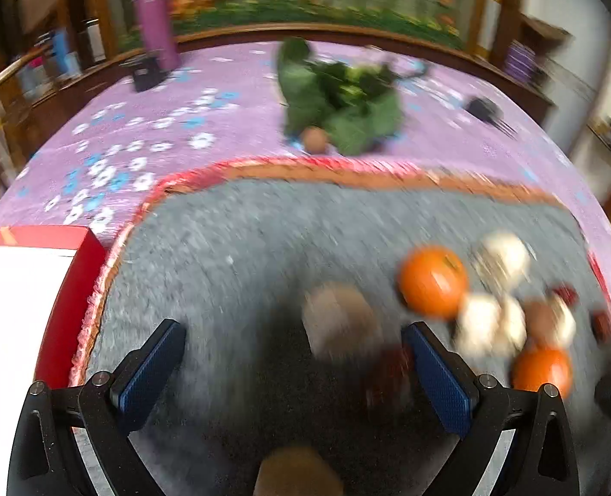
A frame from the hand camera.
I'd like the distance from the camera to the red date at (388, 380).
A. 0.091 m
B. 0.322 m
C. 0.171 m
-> A
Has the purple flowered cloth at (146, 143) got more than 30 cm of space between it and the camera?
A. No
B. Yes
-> A
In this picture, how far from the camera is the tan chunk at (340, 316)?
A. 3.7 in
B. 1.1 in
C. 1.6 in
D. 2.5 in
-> A
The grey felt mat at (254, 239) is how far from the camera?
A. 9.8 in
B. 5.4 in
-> B
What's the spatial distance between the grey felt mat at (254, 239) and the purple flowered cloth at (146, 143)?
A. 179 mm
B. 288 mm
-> A
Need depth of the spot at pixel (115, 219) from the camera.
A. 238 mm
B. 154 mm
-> B
